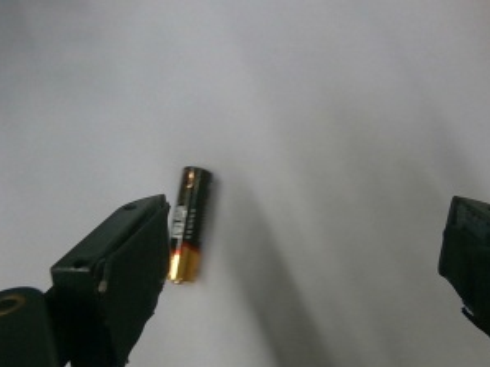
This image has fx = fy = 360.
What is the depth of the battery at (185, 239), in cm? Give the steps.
True size ≈ 4.9 cm
Edges: (180, 281), (196, 167)
Apparent size = √((196 - 180)² + (281 - 167)²) = 115 px
Distance from the camera = focal length × true size / apparent size = 360 × 4.9 / 115 = 15.3 cm
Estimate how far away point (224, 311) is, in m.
0.158
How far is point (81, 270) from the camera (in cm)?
6.2
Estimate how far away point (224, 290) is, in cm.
16.0
